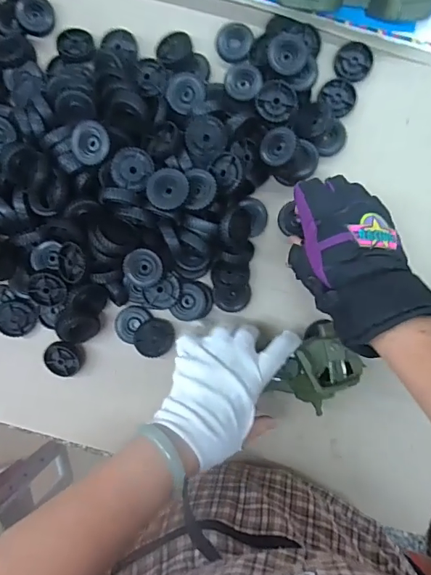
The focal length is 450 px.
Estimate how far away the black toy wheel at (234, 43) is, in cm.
51.5
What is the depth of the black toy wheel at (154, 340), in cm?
51.7
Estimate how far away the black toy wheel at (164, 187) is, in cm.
45.6
